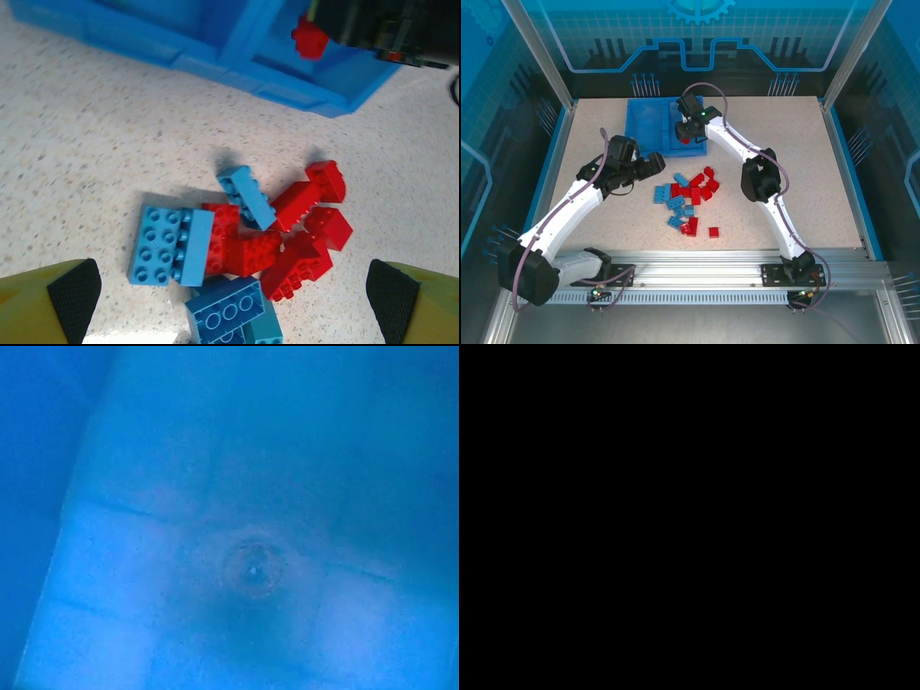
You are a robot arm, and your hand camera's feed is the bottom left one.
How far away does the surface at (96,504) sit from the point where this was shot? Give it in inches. 7 inches
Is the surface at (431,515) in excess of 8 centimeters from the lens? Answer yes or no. yes
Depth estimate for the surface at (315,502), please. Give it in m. 0.18 meters
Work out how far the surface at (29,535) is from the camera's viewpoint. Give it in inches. 6 inches
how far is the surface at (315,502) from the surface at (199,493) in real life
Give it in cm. 4 centimeters
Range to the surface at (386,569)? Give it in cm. 18 centimeters
